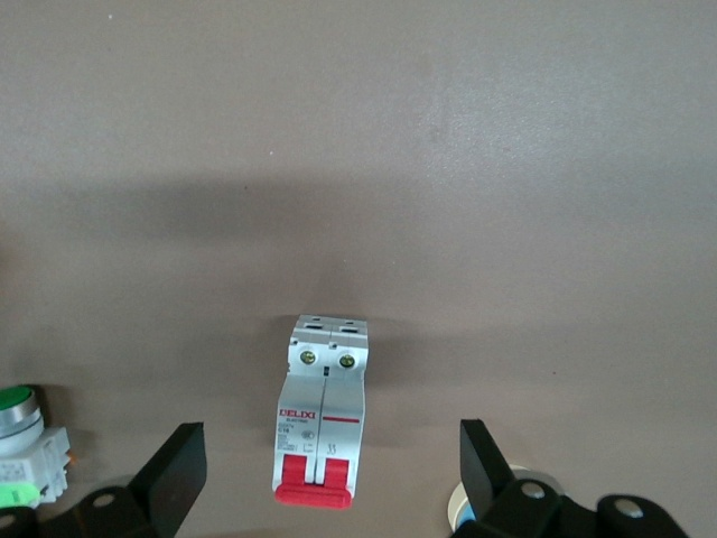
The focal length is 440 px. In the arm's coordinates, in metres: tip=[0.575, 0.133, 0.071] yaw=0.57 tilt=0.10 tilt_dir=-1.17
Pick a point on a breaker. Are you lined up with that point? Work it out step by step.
Breaker: pixel (322, 400)
Spot straight below the gripper: (335, 403)
Gap right in the image ~ -0.006 m
Gap up in the image ~ 0.000 m
Image right, in the arm's axes = (cos(yaw), sin(yaw)) = (cos(0.57), sin(0.57)) = (0.842, 0.540)
Image up, in the arm's axes = (-sin(yaw), cos(yaw)) = (-0.540, 0.842)
Move = gap right * image right + gap up * image up = -0.006 * (0.842, 0.540) + 0.000 * (-0.540, 0.842) = (-0.005, -0.003) m
New position = tip + move = (0.575, 0.133) + (-0.005, -0.003) = (0.570, 0.130) m
Length of the move = sqrt((-0.005)**2 + (-0.003)**2) = 0.006 m
Lined up (within 0.02 m)? 0.006 < 0.02, so yes
